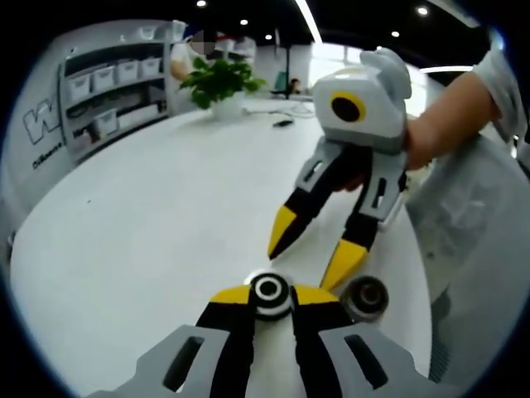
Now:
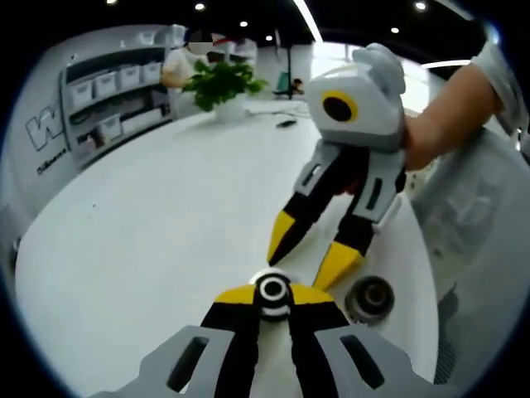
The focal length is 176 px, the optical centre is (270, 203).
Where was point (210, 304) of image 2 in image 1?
[206, 304]
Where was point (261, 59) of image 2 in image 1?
[259, 57]
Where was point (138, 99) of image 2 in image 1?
[135, 95]
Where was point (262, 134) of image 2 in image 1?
[258, 133]
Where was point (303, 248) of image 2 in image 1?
[299, 247]
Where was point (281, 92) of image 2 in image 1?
[278, 91]
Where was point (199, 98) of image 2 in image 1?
[198, 95]
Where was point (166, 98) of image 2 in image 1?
[163, 94]
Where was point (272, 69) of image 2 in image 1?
[270, 68]
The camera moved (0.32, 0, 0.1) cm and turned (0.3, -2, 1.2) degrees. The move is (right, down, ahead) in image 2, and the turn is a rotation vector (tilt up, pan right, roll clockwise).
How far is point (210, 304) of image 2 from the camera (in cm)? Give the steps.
Match in image 1: (206, 304)
Lens distortion: too large to triangulate
Estimated depth ≈ 12.5 cm
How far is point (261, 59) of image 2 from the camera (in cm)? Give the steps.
Match in image 1: (259, 57)
Lens distortion: too large to triangulate
Estimated depth ≈ 391.2 cm
